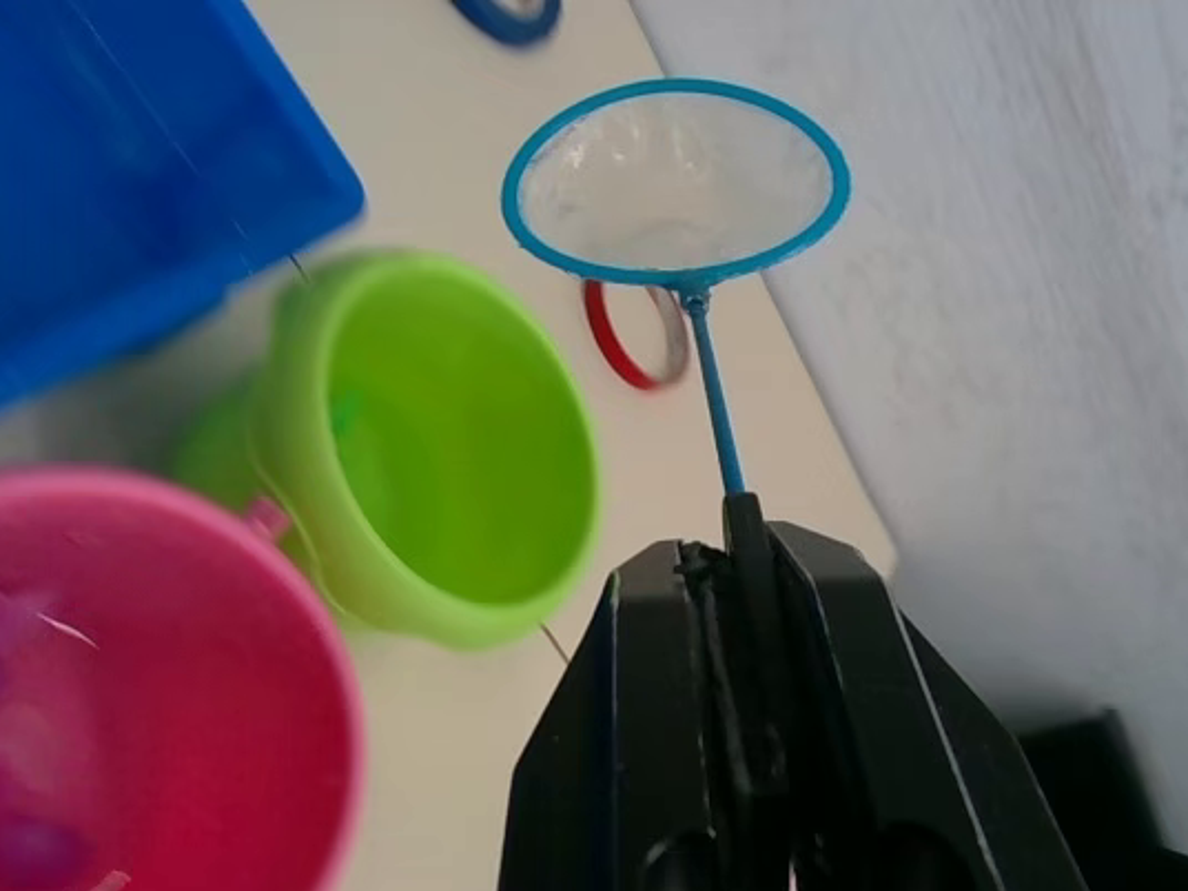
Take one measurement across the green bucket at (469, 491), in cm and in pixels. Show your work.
Real span ≈ 11.4 cm
Opposite edges: (276, 329), (575, 580)
Span in pixels = √((575 - 276)² + (580 - 329)²) = 390 px
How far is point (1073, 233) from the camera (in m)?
0.607
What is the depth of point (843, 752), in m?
0.061
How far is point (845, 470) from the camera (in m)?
0.712
